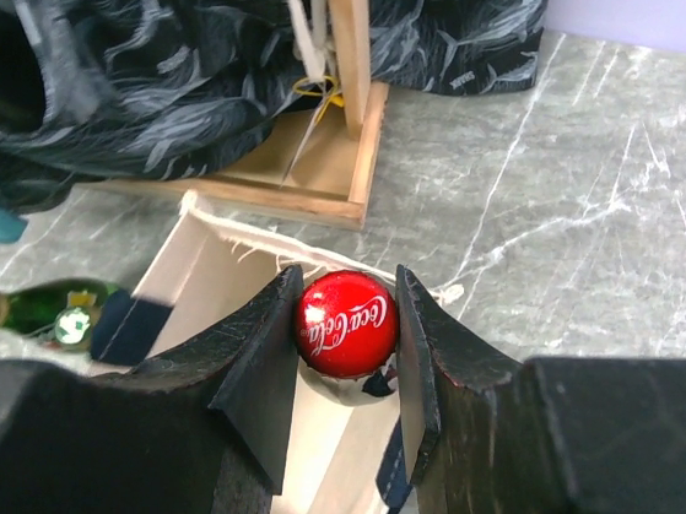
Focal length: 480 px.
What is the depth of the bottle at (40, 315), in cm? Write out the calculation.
Actual size ≈ 3.5 cm
Edge pixels: (37, 286), (43, 331)
Apparent size = √((43 − 37)² + (331 − 286)²) = 45 px
Distance = focal length × actual size / apparent size = 480 × 3.5 / 45 = 37.3 cm
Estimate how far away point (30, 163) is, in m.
0.332
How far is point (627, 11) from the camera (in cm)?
51.1
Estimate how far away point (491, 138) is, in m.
0.527
